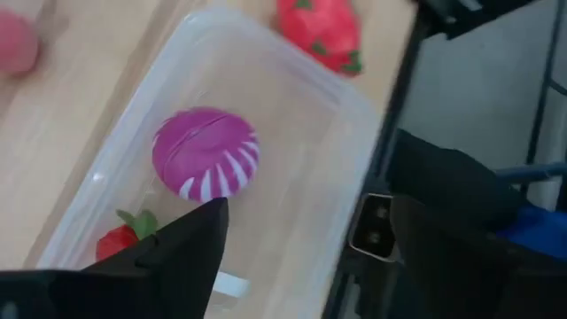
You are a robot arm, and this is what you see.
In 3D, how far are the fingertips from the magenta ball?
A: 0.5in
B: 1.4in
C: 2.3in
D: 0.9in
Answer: C: 2.3in
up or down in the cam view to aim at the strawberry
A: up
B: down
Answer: B: down
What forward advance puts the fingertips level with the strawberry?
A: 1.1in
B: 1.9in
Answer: A: 1.1in
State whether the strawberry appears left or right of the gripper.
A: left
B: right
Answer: A: left
